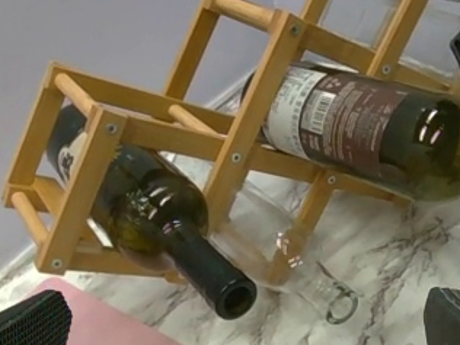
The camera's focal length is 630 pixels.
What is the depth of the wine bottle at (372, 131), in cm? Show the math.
True size ≈ 6.5 cm
Endpoints: (361, 177), (384, 82)
Size in the image = √((384 - 361)² + (177 - 82)²) = 98 px
Depth = focal length × true size / size in the image = 630 × 6.5 / 98 = 41.8 cm
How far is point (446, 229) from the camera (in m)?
0.591
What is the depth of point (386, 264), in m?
0.577
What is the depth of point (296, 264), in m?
0.569
